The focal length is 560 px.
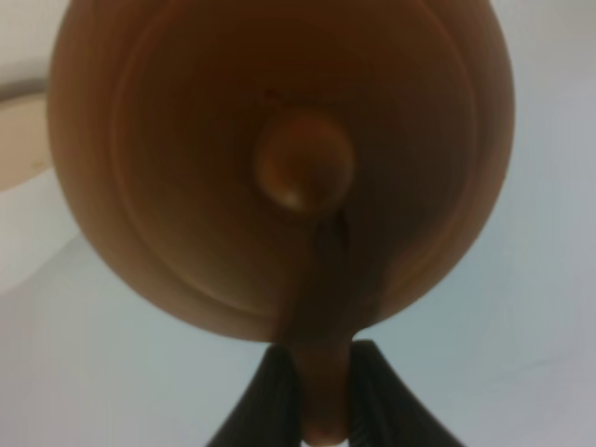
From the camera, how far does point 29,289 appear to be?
0.53 metres

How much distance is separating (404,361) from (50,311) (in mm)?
331

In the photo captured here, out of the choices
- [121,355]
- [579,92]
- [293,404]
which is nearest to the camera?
[293,404]

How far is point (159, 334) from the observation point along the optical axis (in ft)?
1.72

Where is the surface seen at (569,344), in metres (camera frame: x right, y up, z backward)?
(0.227, -0.097, -0.470)

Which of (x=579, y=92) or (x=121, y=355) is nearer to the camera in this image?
(x=579, y=92)

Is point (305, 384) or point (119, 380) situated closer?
point (305, 384)

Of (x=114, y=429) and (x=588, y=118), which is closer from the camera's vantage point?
(x=588, y=118)

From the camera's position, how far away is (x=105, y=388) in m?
0.55

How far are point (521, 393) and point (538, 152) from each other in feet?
0.71

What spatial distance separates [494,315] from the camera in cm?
47.0

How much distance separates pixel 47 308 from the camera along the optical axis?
1.748 ft

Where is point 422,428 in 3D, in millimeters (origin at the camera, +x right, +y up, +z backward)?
(18, -29, -82)

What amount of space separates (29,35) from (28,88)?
0.145 feet

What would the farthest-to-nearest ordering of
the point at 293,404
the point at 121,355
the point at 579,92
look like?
the point at 121,355 → the point at 579,92 → the point at 293,404

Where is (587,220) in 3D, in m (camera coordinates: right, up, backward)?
(0.223, 0.005, -0.434)

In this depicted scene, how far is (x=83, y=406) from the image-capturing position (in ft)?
1.83

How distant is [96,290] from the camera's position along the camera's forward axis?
0.52 m

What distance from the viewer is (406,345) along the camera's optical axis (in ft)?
1.61

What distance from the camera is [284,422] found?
0.287ft

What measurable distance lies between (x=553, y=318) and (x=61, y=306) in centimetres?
43.5

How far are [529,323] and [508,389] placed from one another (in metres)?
0.07
